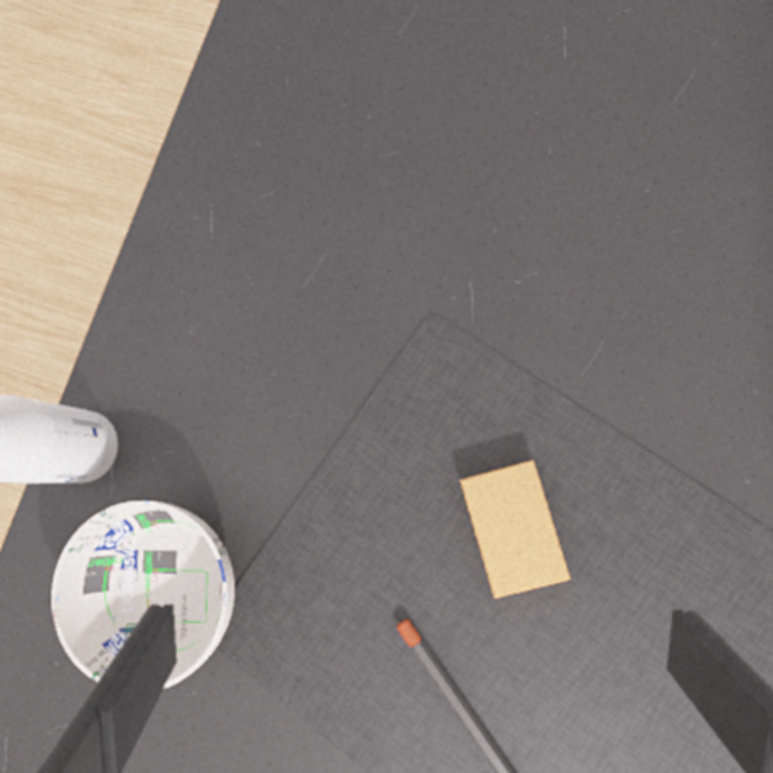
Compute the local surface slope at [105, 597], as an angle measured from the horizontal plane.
roughly 53 deg
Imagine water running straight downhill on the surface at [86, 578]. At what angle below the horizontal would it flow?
roughly 67 deg
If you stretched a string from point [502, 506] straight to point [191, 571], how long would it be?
roughly 19.2 cm
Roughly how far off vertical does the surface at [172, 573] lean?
roughly 90 deg
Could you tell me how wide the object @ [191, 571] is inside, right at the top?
roughly 9.9 cm
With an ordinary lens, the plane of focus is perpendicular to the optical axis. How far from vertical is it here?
roughly 80 deg
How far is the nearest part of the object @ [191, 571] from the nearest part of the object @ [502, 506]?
roughly 13.9 cm
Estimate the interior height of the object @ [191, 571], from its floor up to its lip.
roughly 4.0 cm
